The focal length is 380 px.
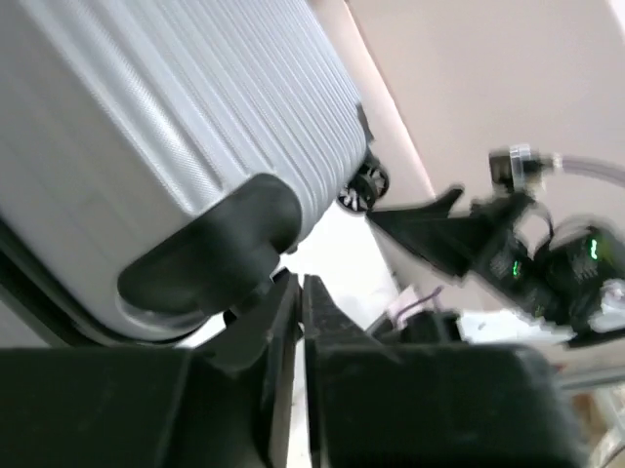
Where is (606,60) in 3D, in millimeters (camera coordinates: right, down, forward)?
(522, -304, 673)

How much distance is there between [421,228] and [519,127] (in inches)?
22.59

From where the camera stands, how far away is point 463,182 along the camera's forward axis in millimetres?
850

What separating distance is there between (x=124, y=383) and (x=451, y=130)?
0.904 metres

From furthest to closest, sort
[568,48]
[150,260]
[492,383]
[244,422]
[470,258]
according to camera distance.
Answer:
1. [568,48]
2. [470,258]
3. [150,260]
4. [244,422]
5. [492,383]

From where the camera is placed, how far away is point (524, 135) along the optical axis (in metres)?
0.771

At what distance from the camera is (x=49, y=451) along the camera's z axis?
28 millimetres

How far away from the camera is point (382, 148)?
0.924 metres

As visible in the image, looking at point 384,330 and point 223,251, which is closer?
point 223,251

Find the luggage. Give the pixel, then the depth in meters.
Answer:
(146, 97), 0.131 meters

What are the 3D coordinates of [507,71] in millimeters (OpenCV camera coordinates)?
(392, -327, 769)

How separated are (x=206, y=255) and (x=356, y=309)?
574 mm

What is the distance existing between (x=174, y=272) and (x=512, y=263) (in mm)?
323

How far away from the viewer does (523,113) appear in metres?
0.766

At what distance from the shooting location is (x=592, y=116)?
70.2 cm

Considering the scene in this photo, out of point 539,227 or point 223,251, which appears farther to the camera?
point 539,227

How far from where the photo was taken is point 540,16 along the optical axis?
71.8 centimetres

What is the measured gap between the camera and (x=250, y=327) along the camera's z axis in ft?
0.292
